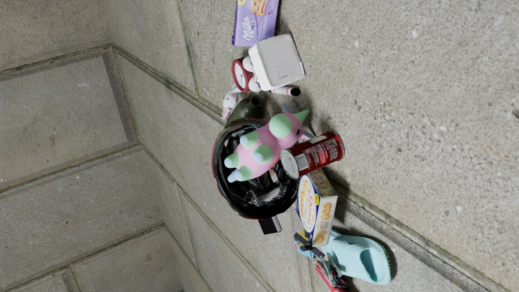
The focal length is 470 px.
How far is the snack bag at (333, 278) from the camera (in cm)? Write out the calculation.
Edge pixels: (315, 260), (347, 289)
Real span: about 10.5 cm
Span in pixels = sqrt((347 - 315)^2 + (289 - 260)^2) = 43 px
Depth = focal length * real span / span in pixels = 470 * 10.5 / 43 = 114.8 cm
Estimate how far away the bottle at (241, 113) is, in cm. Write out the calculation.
Edge pixels: (226, 121), (263, 110)
Real span: about 11.0 cm
Span in pixels = sqrt((263 - 226)^2 + (121 - 110)^2) = 39 px
Depth = focal length * real span / span in pixels = 470 * 11.0 / 39 = 132.6 cm
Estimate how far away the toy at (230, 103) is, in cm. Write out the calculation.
Edge pixels: (240, 90), (221, 118)
Real span: about 9.5 cm
Span in pixels = sqrt((240 - 221)^2 + (118 - 90)^2) = 34 px
Depth = focal length * real span / span in pixels = 470 * 9.5 / 34 = 131.3 cm
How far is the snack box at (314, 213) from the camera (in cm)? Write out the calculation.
Edge pixels: (323, 171), (311, 245)
Real span: about 17.8 cm
Span in pixels = sqrt((323 - 311)^2 + (245 - 171)^2) = 75 px
Depth = focal length * real span / span in pixels = 470 * 17.8 / 75 = 111.5 cm
